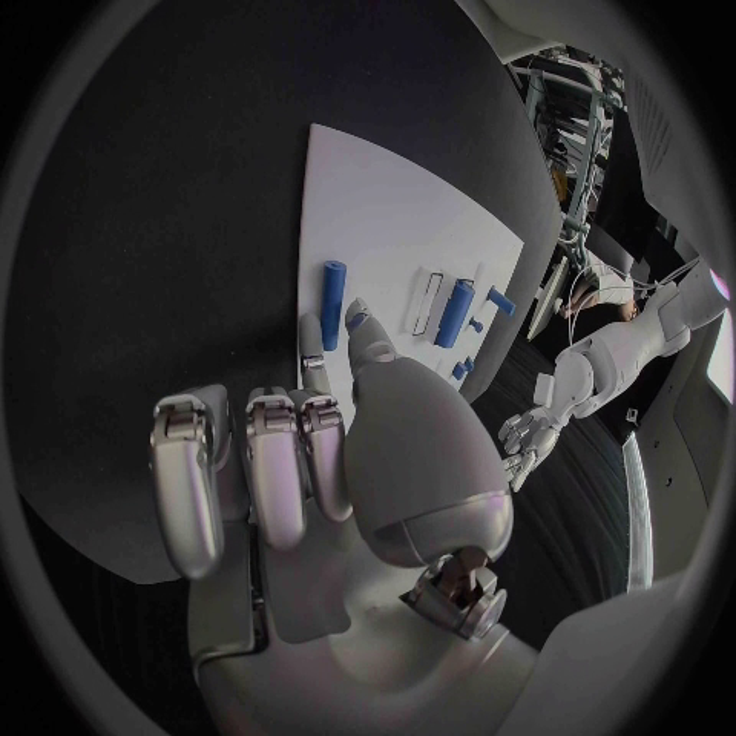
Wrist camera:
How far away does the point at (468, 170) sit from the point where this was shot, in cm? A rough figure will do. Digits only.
15
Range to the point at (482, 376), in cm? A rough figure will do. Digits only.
59
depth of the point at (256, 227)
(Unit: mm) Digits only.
93
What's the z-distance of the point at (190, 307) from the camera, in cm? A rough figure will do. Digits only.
9
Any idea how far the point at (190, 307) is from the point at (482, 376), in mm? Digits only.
691
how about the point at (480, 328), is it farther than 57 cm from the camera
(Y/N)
N.
